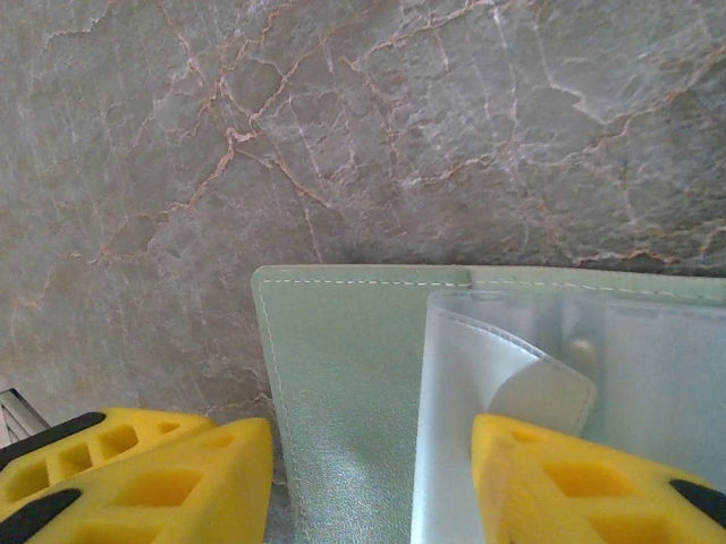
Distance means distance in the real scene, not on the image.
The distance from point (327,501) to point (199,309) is 86 millimetres.
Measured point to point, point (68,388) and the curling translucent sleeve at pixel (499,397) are 338 millimetres apart.
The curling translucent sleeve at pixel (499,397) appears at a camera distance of 97 millimetres.
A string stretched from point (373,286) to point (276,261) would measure 39 millimetres.
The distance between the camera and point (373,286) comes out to 115 millimetres.
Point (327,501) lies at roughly 144 millimetres from the camera.
